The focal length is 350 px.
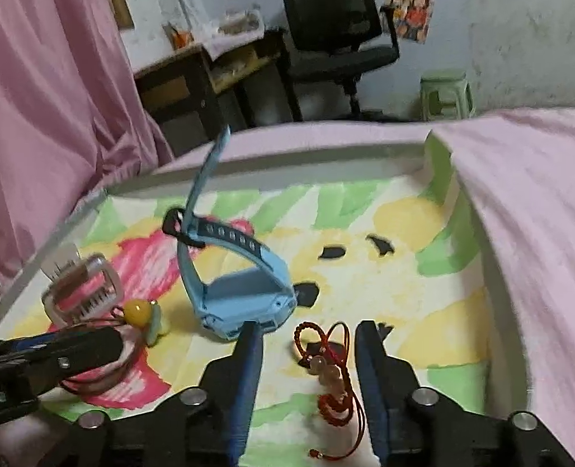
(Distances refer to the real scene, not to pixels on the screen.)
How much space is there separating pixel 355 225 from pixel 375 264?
4.4 centimetres

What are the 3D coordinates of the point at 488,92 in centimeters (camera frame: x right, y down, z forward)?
(119.6, -86.9, 168.8)

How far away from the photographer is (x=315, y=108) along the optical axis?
196.4cm

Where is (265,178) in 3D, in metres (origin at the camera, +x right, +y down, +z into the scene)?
(-0.020, -0.049, 0.304)

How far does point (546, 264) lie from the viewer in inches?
6.21

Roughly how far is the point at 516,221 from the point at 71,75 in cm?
92.9

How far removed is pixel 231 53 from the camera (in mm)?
1131

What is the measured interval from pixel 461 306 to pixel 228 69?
3.792 ft

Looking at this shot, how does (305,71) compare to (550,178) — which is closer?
(550,178)

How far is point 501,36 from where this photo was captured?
146.4cm

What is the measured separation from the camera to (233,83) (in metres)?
1.030

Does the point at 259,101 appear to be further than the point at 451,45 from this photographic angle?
Yes

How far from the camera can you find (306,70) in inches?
54.41

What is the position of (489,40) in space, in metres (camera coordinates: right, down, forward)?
(1.151, -1.137, 1.503)

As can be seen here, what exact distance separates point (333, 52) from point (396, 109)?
543mm

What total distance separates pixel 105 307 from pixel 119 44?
898 millimetres

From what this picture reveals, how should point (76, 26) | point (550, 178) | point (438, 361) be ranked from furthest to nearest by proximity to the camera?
point (76, 26), point (550, 178), point (438, 361)

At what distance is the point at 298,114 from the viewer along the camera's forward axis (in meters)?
1.951

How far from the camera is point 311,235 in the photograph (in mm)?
236

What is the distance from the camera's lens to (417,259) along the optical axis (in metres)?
0.191

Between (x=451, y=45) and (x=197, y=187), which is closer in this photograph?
(x=197, y=187)

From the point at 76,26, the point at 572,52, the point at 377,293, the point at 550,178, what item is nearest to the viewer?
the point at 377,293

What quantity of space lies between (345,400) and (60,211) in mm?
757
